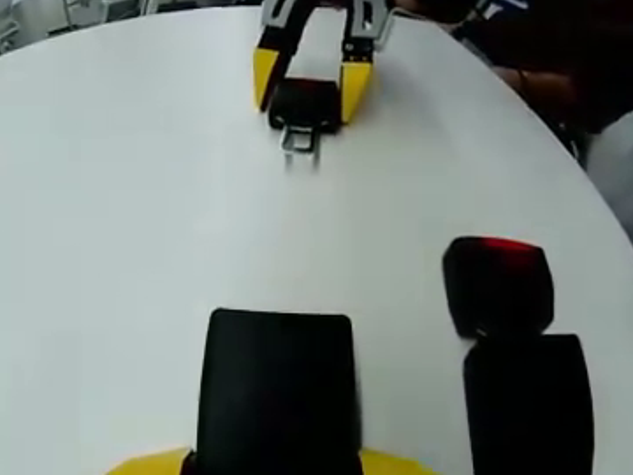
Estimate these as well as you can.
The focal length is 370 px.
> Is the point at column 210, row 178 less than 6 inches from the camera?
No.
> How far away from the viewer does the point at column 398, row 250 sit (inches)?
7.4 inches.
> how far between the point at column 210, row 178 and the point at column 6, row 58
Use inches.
25.9 inches.
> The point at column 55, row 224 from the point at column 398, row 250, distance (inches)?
7.7 inches.
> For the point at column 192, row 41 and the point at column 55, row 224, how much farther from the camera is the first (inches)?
8.8 inches.
